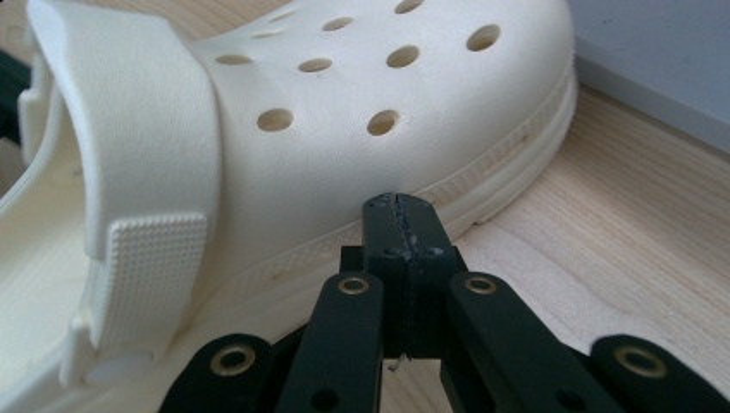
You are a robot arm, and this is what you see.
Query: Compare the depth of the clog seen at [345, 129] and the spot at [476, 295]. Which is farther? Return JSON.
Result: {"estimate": "clog seen at [345, 129]"}
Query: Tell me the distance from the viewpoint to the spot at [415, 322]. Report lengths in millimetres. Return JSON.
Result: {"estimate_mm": 78}
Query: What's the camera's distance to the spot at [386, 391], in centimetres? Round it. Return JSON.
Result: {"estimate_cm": 13}
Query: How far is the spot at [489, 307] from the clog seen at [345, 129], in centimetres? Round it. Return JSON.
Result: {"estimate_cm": 5}
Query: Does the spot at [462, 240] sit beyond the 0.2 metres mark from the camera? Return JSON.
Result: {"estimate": false}
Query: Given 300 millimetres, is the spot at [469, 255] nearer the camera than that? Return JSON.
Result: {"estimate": true}
